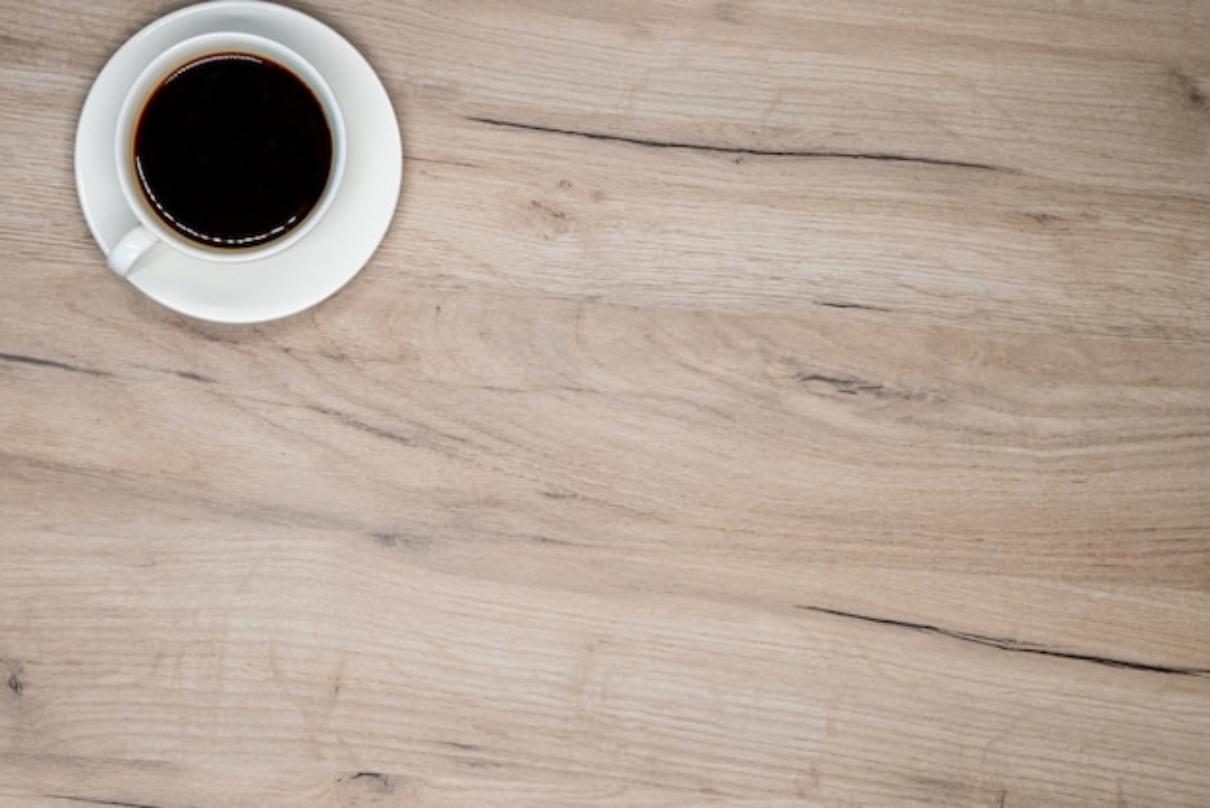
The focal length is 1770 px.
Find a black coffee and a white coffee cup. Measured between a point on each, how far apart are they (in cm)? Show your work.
Black coffee: at (232, 151), depth ≈ 68.1 cm
White coffee cup: at (134, 186), depth ≈ 67.8 cm
Gap across the image ≈ 3.9 cm
Depth gap = 68.1 − 67.8 = 0.3 cm
Total distance = √(gap across the image² + depth gap²) = √(3.9² + 0.3²) = 3.9 cm
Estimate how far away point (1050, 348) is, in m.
0.74
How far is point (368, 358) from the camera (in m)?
0.72
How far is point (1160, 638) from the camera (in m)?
0.74
